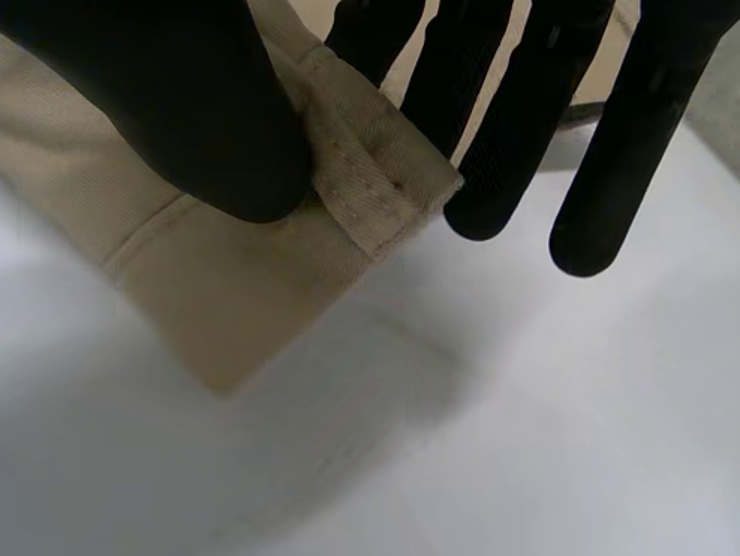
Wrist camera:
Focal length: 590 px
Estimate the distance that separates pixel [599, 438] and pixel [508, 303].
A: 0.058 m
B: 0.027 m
A
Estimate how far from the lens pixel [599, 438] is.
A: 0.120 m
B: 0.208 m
B
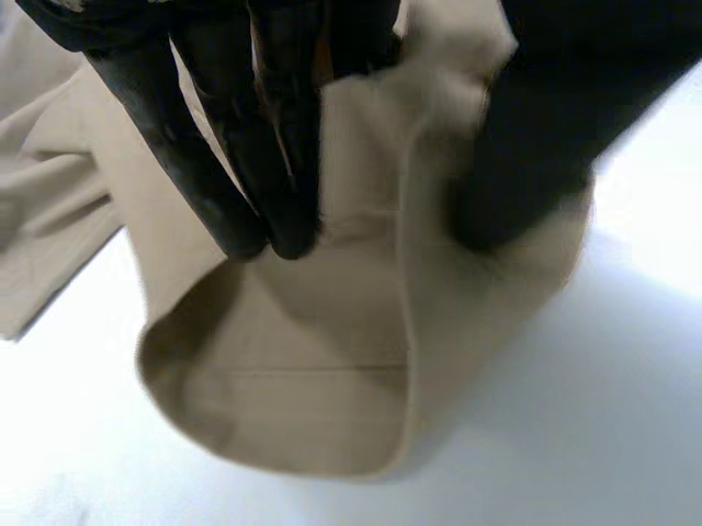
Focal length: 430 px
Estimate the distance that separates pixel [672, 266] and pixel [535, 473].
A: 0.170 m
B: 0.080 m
B
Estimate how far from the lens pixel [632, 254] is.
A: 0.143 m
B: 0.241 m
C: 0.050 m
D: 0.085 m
A
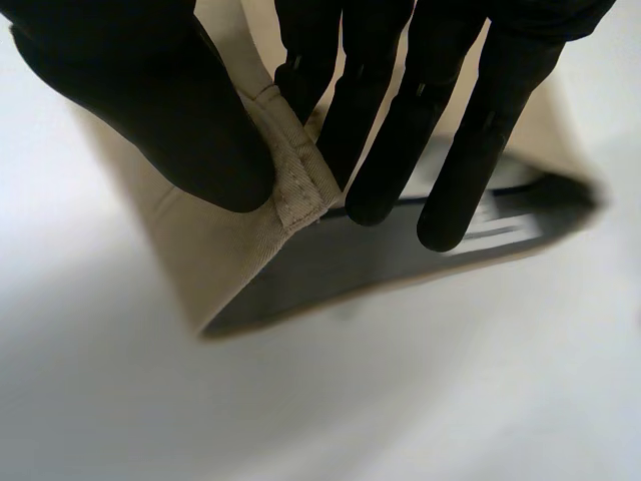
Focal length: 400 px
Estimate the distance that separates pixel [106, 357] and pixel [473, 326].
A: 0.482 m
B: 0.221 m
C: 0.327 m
B
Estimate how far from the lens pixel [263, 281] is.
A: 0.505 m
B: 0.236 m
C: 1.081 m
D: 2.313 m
B
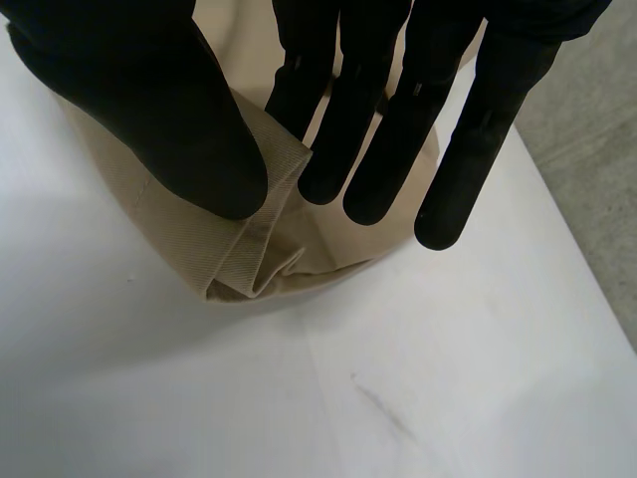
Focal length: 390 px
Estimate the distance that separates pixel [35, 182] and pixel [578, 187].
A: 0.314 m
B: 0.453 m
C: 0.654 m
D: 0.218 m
C
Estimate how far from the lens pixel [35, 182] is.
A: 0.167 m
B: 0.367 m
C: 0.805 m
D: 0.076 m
A
